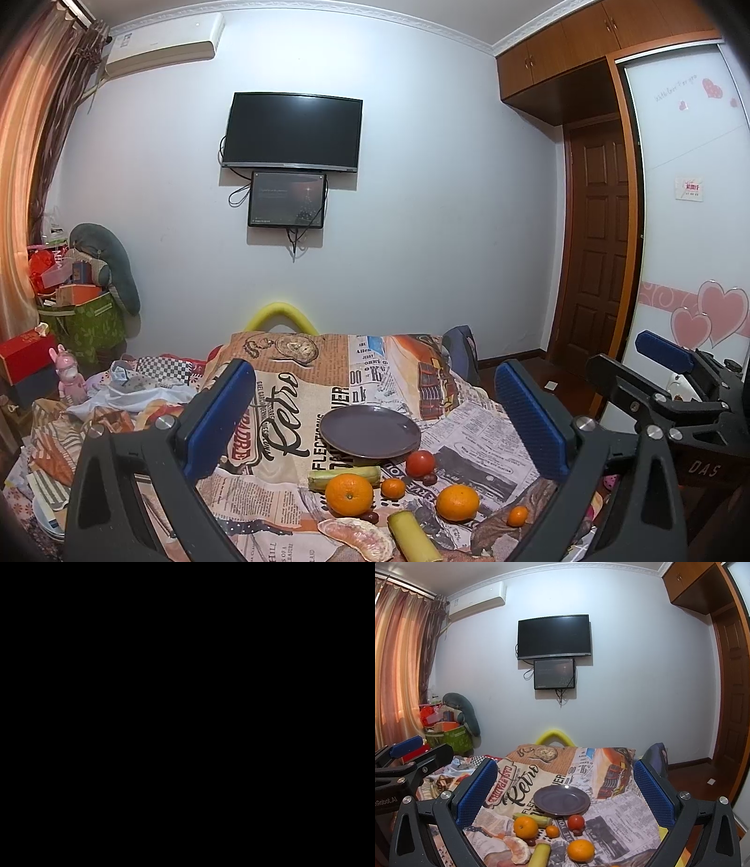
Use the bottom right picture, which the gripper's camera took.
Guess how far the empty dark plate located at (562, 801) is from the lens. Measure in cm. 51 centimeters
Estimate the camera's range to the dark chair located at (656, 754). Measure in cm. 137 centimeters
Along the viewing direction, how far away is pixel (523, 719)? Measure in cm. 167 centimeters
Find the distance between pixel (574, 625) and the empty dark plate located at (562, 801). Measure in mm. 1478 millimeters
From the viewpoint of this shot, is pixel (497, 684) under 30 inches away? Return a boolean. False
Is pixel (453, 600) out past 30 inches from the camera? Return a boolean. True
